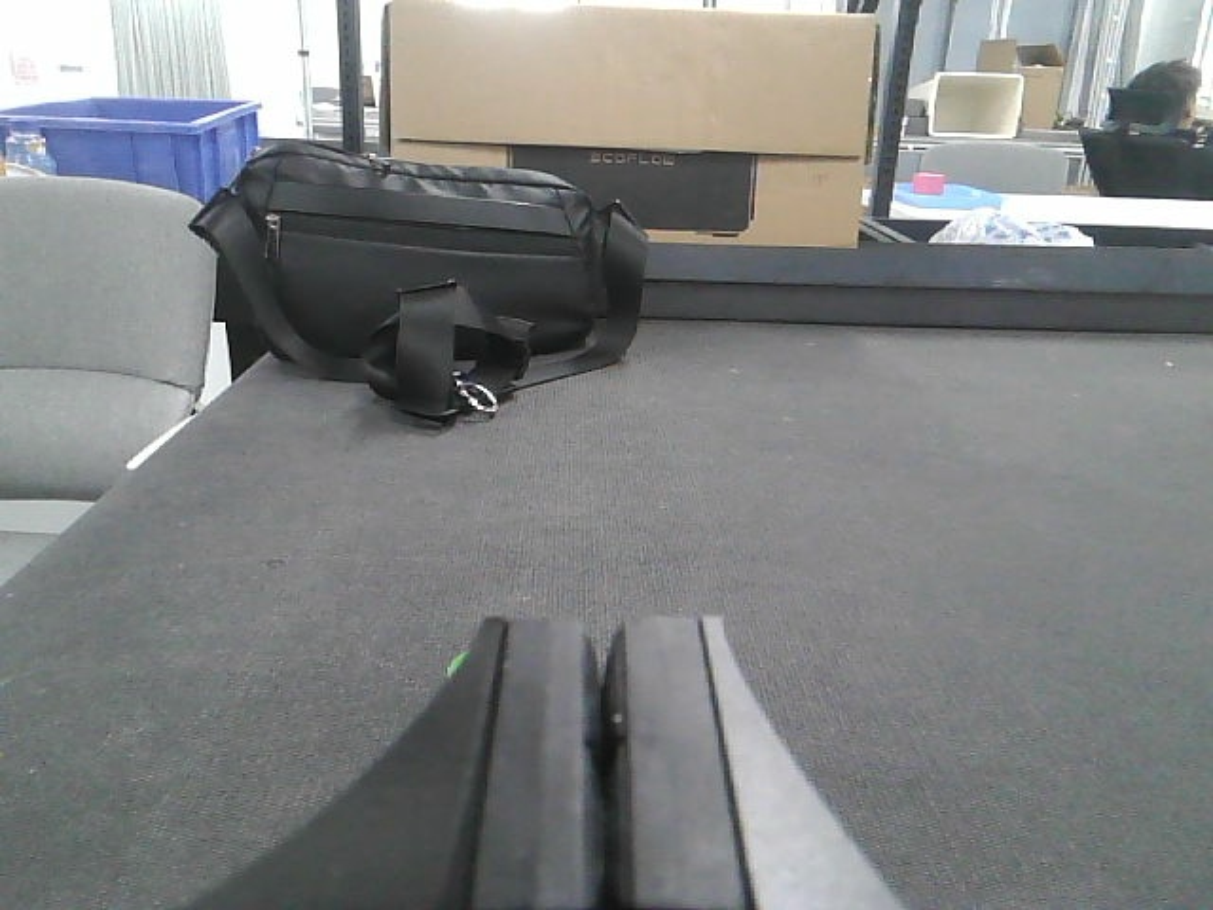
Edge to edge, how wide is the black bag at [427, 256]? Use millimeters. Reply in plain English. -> Edge to edge, the black bag at [427, 256] spans 331 mm.
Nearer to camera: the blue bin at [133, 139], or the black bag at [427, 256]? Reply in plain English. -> Between the blue bin at [133, 139] and the black bag at [427, 256], the one more in the foreground is the black bag.
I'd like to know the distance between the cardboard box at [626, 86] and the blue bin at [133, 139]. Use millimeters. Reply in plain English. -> The straight-line distance between the cardboard box at [626, 86] and the blue bin at [133, 139] is 799 mm.
